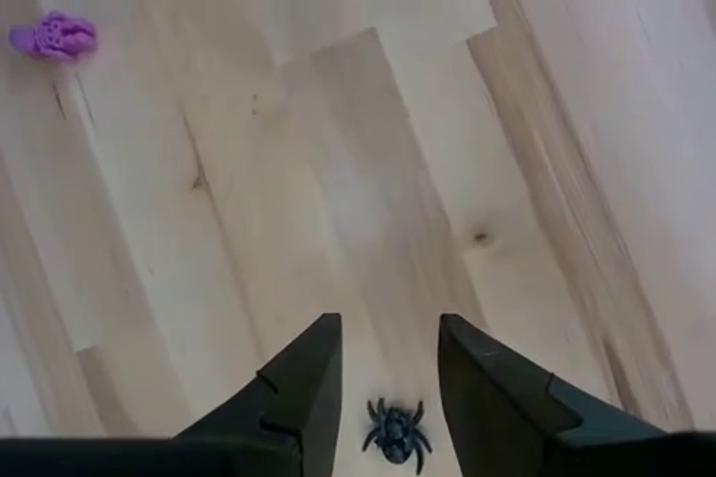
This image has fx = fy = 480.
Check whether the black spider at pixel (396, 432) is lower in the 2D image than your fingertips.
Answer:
Yes.
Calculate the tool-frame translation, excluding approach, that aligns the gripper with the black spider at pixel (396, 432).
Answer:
Right 0.6 centimeters and down 7.7 centimeters.
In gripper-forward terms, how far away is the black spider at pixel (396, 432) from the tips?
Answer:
Roughly 6.1 centimeters.
